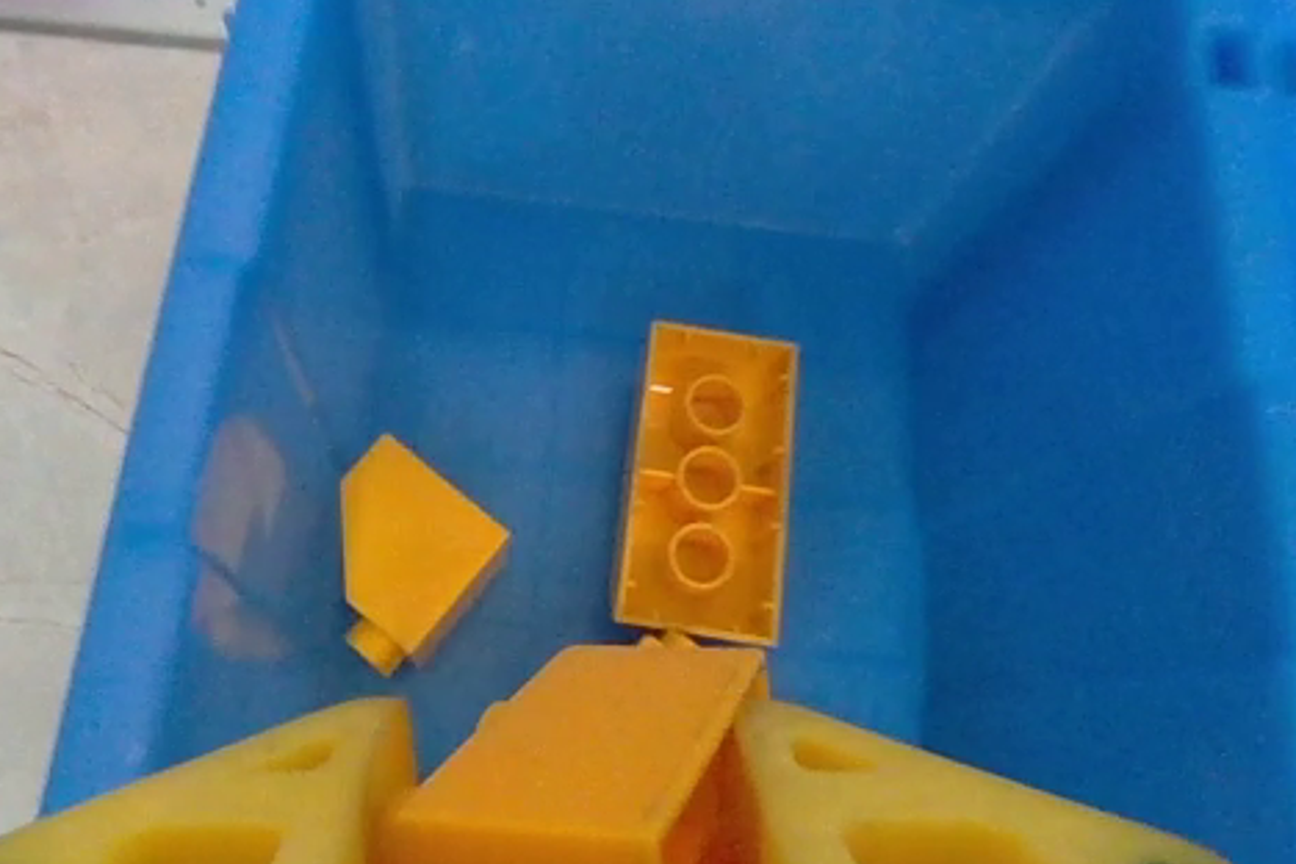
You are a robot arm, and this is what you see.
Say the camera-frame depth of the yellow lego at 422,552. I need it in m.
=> The depth is 0.203 m.
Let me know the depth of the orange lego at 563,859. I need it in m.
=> Estimated at 0.066 m.
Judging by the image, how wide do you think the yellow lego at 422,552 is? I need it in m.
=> Around 0.028 m, I'd say.
